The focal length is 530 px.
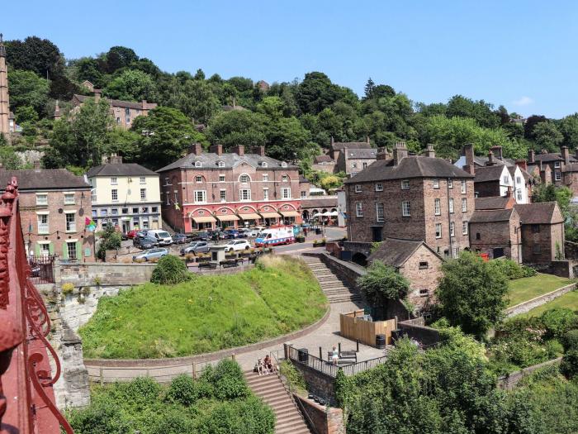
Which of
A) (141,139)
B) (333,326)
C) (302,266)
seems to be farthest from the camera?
(141,139)

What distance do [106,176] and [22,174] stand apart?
1375 cm

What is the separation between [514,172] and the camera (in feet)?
201

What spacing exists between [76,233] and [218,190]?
2186 cm

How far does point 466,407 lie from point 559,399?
627 centimetres

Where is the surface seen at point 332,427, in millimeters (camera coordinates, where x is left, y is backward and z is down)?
(-1841, -22406, 8942)

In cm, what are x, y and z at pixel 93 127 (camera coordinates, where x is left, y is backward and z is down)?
(2466, -6662, -1126)

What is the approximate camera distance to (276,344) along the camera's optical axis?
94.8 ft

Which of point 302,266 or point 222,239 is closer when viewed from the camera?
point 302,266

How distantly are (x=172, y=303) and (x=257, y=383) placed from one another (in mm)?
7548

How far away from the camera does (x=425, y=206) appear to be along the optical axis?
42.7m

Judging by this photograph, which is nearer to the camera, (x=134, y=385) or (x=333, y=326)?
(x=134, y=385)

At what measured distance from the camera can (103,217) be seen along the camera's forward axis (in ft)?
183

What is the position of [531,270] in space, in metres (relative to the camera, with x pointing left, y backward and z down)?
(-20.25, -44.09, 4.49)

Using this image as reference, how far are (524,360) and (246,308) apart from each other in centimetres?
1546

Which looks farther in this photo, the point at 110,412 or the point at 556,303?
the point at 556,303

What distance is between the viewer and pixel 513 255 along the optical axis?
150 feet

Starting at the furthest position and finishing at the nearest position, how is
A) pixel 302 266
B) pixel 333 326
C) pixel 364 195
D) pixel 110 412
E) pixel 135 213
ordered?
pixel 135 213 → pixel 364 195 → pixel 302 266 → pixel 333 326 → pixel 110 412

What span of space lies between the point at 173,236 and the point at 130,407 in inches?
1283

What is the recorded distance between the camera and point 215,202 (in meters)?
61.4

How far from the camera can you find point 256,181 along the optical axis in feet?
212

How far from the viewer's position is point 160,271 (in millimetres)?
30594

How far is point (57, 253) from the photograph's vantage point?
4081 centimetres
